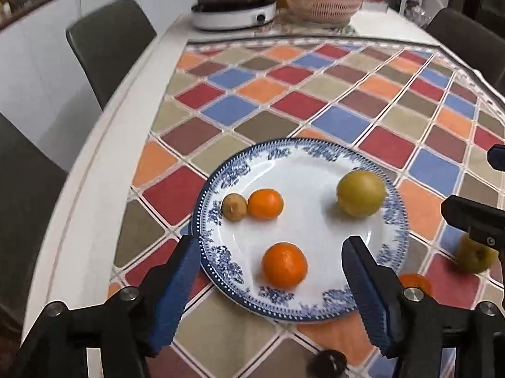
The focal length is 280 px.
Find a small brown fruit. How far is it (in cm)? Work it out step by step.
Position in the image: (234, 207)
Edge pixels: (234, 193), (234, 221)
Apparent size = 221 - 193 = 28 px
Physical size ≈ 2.8 cm
Depth = focal length * physical size / apparent size = 280 * 2.8 / 28 = 28.0 cm
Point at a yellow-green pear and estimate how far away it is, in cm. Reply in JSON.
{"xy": [360, 193], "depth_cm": 24.7}
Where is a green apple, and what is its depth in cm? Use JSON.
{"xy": [474, 255], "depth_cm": 20.3}
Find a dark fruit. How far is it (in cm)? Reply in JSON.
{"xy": [327, 364], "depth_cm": 16.3}
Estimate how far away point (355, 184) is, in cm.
25.0
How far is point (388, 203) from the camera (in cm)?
27.5
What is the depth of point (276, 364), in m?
0.181
